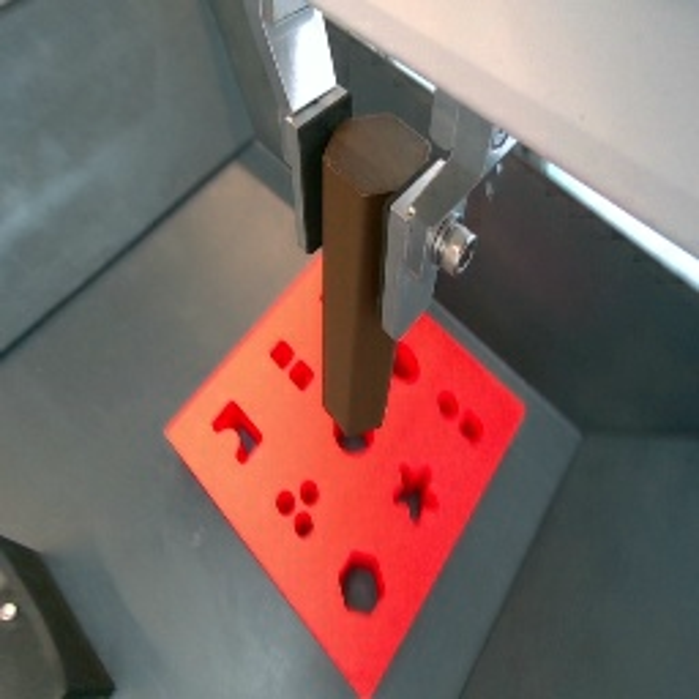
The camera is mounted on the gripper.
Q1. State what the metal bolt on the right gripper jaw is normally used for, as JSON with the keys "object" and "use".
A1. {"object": "bolt", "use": "fastening parts together"}

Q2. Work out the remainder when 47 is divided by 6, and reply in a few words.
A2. The remainder is 5.

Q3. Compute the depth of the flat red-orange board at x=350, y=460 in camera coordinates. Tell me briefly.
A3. Roughly 36.5 centimetres from the viewpoint.

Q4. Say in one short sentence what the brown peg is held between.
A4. The brown peg is held between the two metal jaws of the gripper.

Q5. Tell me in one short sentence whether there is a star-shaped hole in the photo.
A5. Yes, there is a star-shaped hole in the photo.

